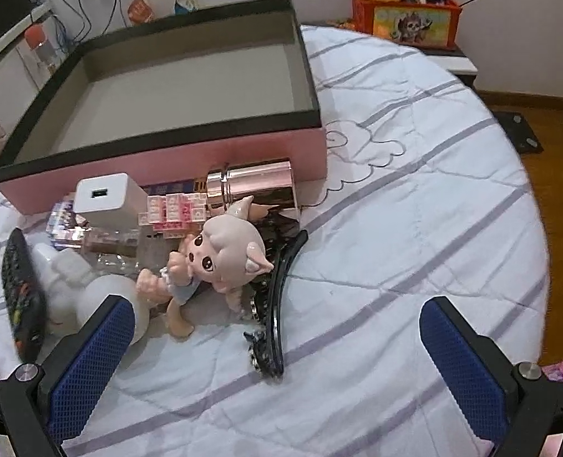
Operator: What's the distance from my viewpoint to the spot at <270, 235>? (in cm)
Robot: It's about 20.7 cm away.
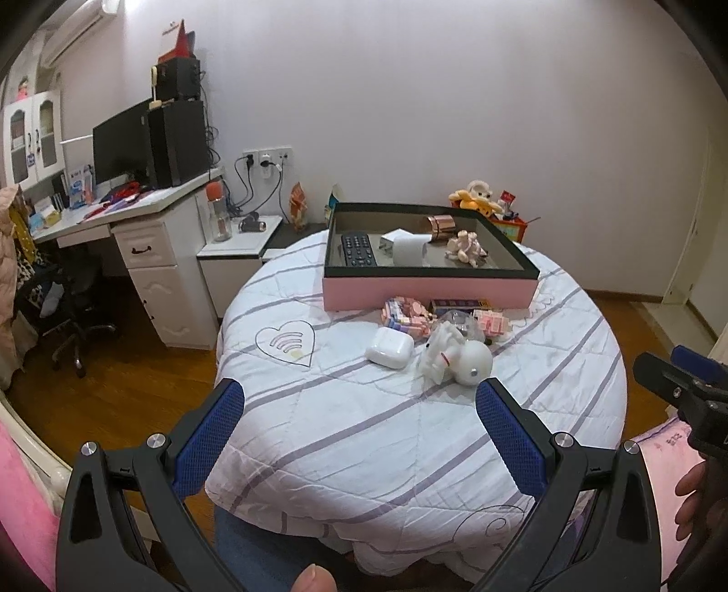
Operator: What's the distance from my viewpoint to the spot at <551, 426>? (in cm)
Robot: It's about 19.8 cm away.
